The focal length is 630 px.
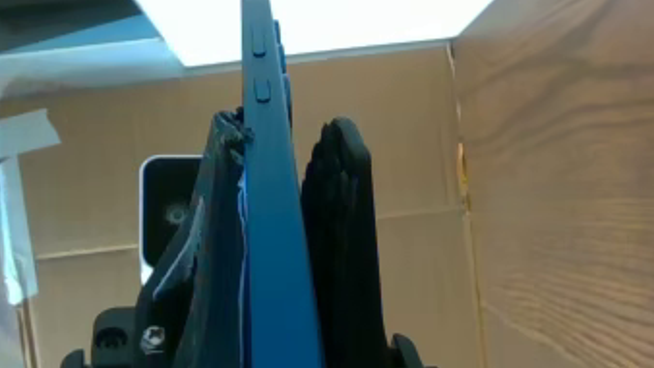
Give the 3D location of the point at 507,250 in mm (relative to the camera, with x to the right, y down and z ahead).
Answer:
(197, 74, 703)

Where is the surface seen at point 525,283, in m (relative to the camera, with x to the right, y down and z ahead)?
(0.203, 0.103, 0.660)

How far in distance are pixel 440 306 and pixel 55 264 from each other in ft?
1.66

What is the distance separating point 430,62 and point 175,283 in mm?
731

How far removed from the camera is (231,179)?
0.11 metres

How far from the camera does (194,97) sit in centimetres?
80.8

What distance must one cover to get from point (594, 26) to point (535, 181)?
0.578 feet

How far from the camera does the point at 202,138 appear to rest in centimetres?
80.7

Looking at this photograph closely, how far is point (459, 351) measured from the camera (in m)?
0.82

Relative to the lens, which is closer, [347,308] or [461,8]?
[347,308]

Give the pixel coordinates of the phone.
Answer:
(269,252)

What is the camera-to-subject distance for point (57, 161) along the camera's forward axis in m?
0.80

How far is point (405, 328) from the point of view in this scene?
0.82 m

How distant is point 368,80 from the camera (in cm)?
83.2

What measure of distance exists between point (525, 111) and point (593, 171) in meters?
0.13

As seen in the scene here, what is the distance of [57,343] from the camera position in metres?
0.79

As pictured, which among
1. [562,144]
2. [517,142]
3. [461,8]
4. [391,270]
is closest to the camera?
[562,144]

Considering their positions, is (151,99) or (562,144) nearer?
(562,144)
